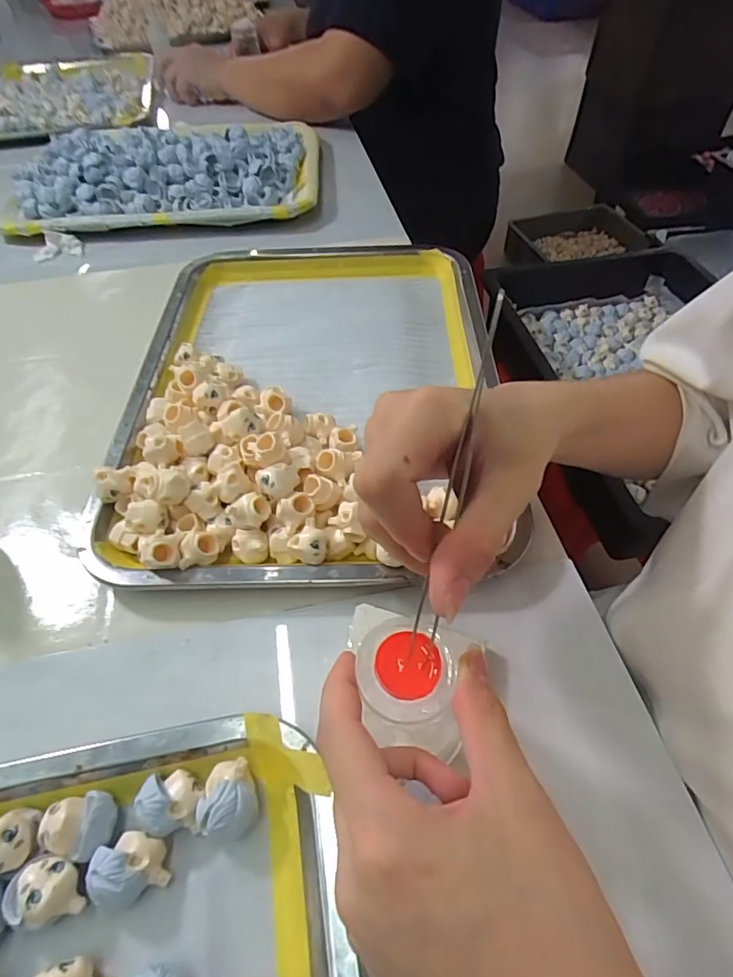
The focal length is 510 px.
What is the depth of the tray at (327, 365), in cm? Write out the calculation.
Edges: (84, 566), (462, 260)
Physical size ≈ 36.6 cm
Size in the image = √((462 − 84)² + (566 − 260)²) = 486 px
Depth = focal length × physical size / size in the image = 510 × 36.6 / 486 = 38.4 cm
